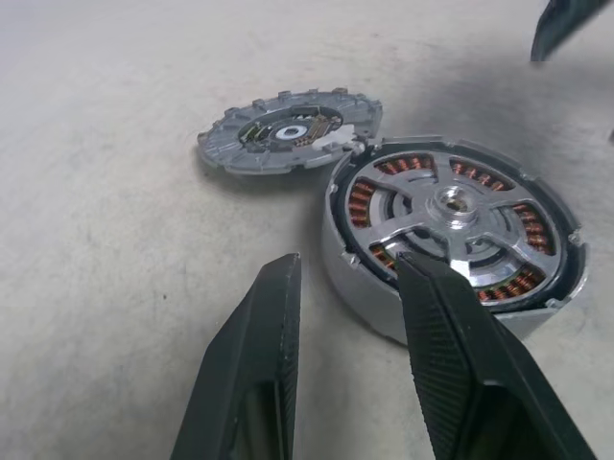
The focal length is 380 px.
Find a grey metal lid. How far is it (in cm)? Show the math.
Position in the image: (284, 133)
Opposite edges: (199, 148), (381, 114)
Apparent size = √((381 − 199)² + (148 − 114)²) = 185 px
Actual size ≈ 7.5 cm
Depth = focal length × actual size / apparent size = 380 × 7.5 / 185 = 15.4 cm
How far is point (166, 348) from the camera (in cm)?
10.2
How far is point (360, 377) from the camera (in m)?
0.094
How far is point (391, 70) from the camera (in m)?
0.211
